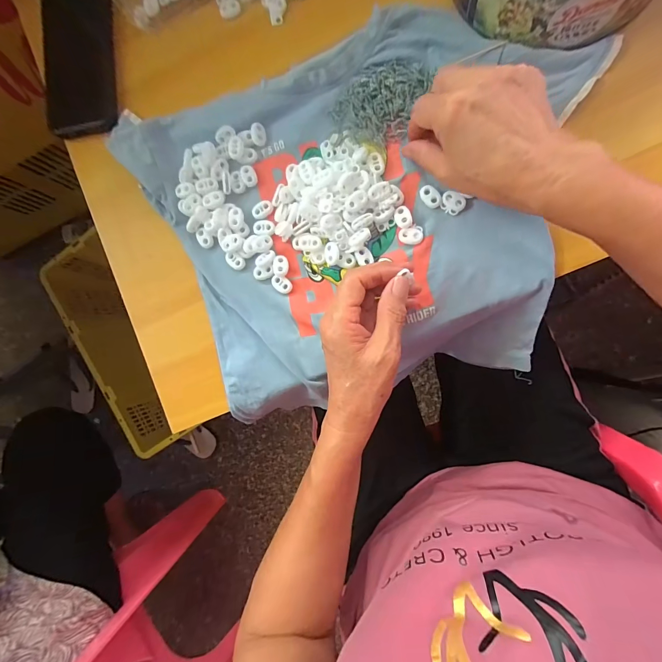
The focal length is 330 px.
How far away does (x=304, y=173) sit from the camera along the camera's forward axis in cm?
31.6

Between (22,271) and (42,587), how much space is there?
887 millimetres

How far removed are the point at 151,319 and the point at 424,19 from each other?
15.98 inches

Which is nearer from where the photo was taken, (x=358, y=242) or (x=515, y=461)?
(x=358, y=242)

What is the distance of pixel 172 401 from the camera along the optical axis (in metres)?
0.371

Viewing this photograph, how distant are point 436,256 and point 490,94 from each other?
0.126 m

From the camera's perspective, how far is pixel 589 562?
197 millimetres

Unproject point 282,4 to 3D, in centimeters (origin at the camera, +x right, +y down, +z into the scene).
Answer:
(-4.9, -33.0, 33.5)

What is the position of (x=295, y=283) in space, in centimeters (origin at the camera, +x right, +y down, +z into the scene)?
(-3.6, -4.8, 33.5)

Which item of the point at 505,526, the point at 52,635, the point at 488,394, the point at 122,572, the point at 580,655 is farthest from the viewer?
the point at 122,572

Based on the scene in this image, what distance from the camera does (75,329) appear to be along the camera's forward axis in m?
0.710

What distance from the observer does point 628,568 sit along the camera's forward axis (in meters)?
0.184

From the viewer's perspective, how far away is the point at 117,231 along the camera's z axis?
37.2 cm

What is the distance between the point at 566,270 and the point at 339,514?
295 millimetres

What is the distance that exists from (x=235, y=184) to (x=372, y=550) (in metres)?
0.403

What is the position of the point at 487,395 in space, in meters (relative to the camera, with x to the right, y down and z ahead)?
(0.183, 0.075, 0.385)

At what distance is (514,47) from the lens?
0.293m

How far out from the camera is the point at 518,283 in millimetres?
301

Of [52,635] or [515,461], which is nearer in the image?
[515,461]

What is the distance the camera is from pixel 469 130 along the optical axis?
228 mm

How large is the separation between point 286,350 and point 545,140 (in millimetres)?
264

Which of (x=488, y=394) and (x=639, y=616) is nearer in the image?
(x=639, y=616)

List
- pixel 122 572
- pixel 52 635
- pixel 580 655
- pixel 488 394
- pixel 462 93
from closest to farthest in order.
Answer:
pixel 580 655 → pixel 462 93 → pixel 488 394 → pixel 52 635 → pixel 122 572
